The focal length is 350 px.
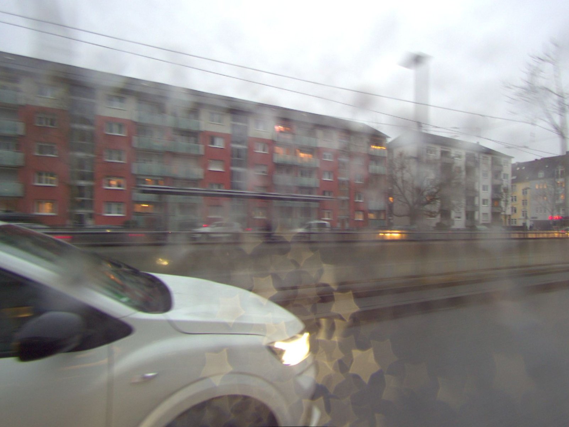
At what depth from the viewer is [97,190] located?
35378 millimetres

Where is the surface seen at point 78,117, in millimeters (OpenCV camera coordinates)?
(-8294, -3701, 14489)

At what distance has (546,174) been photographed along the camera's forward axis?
32.9 metres

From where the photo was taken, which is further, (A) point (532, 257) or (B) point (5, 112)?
(B) point (5, 112)

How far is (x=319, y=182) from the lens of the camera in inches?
1891

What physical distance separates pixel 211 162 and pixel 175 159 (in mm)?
3897

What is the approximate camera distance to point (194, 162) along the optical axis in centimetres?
4108

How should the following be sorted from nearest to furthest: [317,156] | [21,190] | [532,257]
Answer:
[532,257], [21,190], [317,156]

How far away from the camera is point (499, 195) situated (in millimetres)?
68430

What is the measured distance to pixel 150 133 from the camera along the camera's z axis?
39.2 metres

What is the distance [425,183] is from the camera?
58.5 m

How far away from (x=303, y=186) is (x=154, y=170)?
759 inches

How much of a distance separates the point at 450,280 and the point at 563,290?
2.47m

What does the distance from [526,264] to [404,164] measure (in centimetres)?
5462

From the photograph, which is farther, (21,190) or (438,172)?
(438,172)

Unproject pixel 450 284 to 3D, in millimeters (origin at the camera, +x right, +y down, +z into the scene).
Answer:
(3314, 1361, 6845)

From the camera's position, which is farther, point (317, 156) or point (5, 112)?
point (317, 156)

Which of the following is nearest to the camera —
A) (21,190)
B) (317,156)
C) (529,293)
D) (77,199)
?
(529,293)

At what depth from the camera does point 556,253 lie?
954 cm

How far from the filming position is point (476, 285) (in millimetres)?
6987

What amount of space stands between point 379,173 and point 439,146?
15.3 metres

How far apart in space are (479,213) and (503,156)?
46.1ft

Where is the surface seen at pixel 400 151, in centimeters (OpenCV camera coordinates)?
(1869, -952, 5564)
